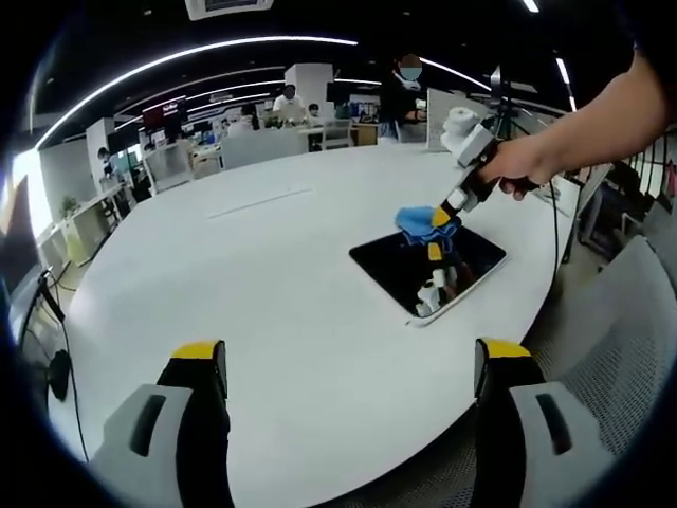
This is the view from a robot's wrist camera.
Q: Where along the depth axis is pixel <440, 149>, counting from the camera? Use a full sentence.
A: From the lens, pixel <440, 149> is about 111.7 centimetres away.
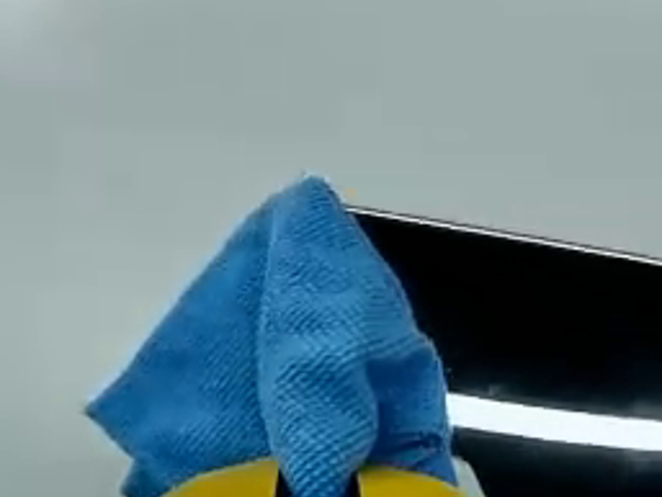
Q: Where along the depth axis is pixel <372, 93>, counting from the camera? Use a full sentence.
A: From the lens, pixel <372, 93> is about 19.6 centimetres away.
